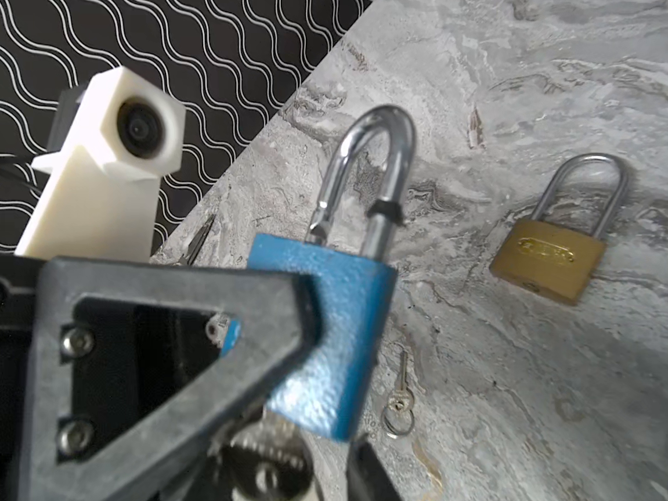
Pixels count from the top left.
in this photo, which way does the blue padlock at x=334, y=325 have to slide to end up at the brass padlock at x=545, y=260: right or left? right
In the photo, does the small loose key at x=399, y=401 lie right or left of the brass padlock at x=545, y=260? left
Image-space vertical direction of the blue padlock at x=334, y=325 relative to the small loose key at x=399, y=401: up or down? up
